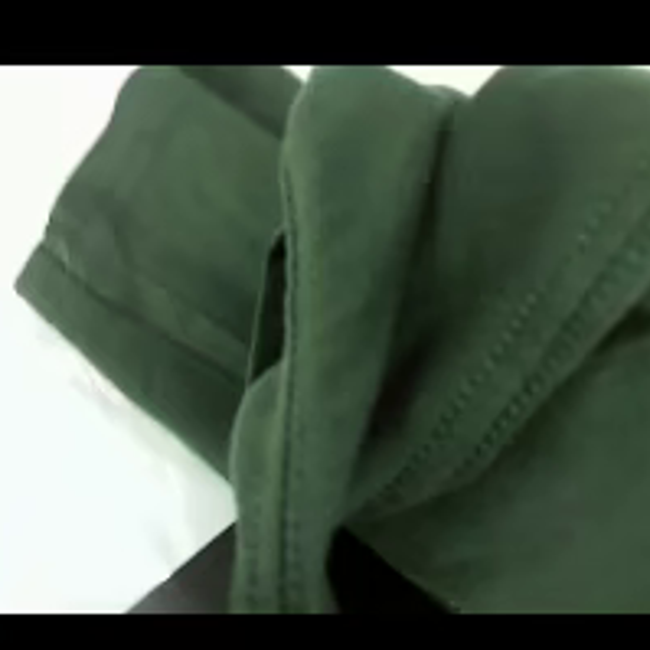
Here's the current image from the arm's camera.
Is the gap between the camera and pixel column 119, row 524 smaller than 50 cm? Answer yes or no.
Yes

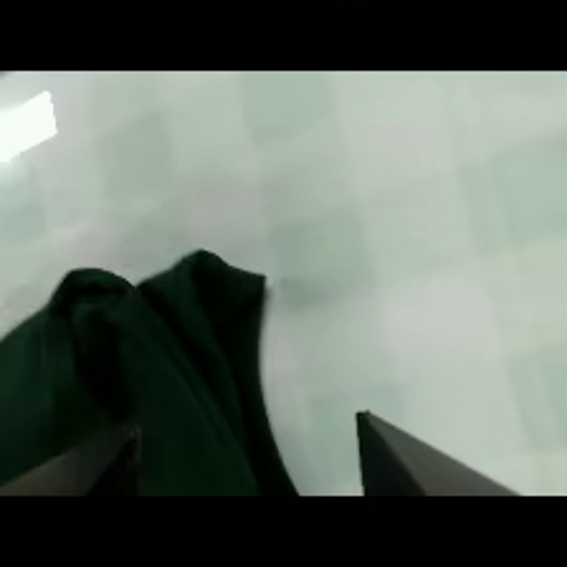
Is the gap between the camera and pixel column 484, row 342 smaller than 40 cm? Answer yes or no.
Yes

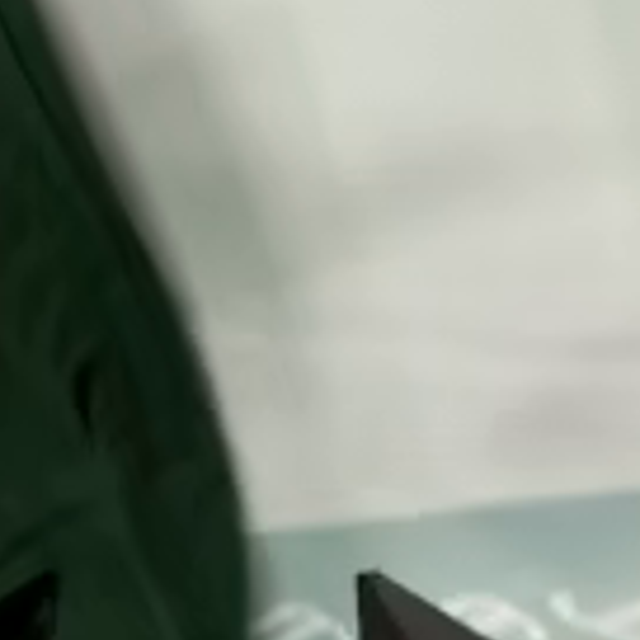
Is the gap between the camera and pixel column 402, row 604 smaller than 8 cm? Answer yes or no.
No

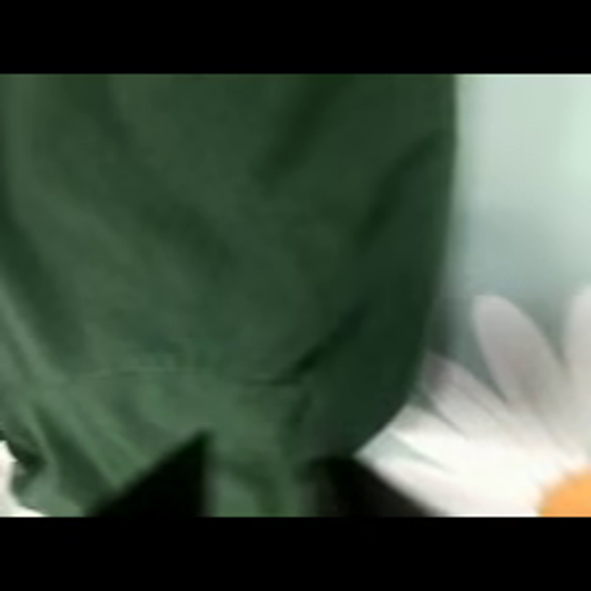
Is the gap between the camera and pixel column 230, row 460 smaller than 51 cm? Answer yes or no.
Yes

